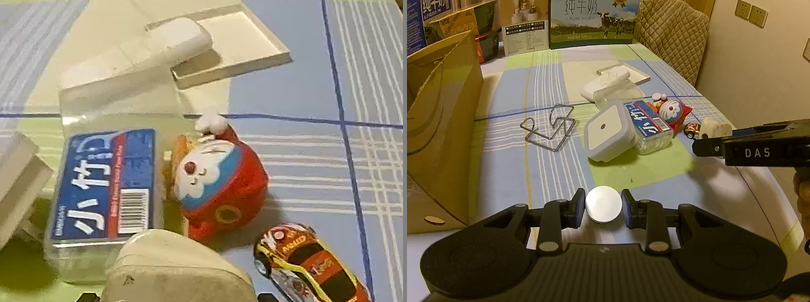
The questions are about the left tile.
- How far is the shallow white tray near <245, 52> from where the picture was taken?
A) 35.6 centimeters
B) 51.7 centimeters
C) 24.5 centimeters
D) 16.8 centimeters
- A
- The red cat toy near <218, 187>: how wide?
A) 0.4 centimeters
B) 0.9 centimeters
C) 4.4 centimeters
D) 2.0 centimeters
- C
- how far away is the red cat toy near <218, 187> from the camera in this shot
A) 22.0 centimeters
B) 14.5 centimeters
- A
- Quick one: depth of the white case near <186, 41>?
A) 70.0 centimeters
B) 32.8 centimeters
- B
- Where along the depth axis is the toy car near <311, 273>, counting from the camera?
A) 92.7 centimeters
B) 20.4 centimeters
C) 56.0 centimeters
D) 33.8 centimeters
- B
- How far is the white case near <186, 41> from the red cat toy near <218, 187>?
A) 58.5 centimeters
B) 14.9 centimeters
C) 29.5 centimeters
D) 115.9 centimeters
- B
